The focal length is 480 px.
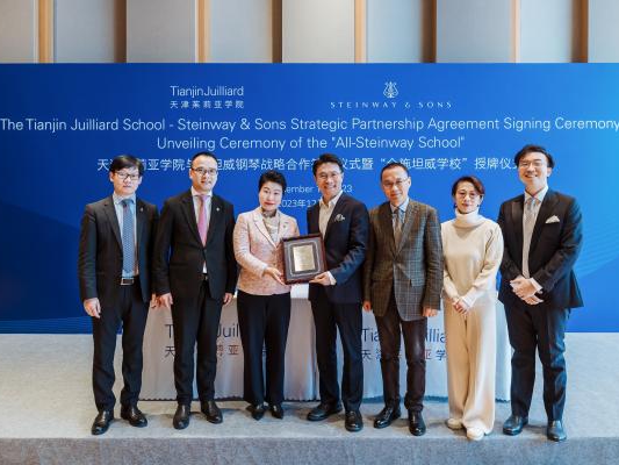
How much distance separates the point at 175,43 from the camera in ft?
15.8

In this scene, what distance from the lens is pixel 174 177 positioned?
4777 millimetres

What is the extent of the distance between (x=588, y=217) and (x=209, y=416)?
4014 mm

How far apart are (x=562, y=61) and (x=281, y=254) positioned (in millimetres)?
3984

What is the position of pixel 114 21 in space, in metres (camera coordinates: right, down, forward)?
(-1.99, -2.15, 4.95)

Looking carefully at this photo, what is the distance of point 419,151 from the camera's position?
4733 mm

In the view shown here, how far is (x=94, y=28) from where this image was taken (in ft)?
16.1

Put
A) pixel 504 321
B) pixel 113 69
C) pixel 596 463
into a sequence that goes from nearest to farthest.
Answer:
pixel 596 463 < pixel 504 321 < pixel 113 69

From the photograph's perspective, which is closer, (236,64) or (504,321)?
(504,321)

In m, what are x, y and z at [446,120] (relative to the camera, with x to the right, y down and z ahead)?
(1.33, -1.09, 4.70)

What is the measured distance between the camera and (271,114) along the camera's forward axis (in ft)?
15.6

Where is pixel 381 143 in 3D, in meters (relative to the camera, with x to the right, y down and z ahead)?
(0.71, -0.87, 4.73)

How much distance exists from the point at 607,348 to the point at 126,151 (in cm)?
485

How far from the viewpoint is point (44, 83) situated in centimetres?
469

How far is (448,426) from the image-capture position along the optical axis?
2681mm

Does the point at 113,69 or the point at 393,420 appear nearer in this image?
the point at 393,420

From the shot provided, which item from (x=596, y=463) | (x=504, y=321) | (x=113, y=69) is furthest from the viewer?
(x=113, y=69)

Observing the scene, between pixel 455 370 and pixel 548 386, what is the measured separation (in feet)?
1.56

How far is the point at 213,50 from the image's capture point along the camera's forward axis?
191 inches

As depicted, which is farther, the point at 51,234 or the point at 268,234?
the point at 51,234

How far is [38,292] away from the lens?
4839 mm

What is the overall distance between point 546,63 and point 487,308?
321 cm

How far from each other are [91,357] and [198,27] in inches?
129
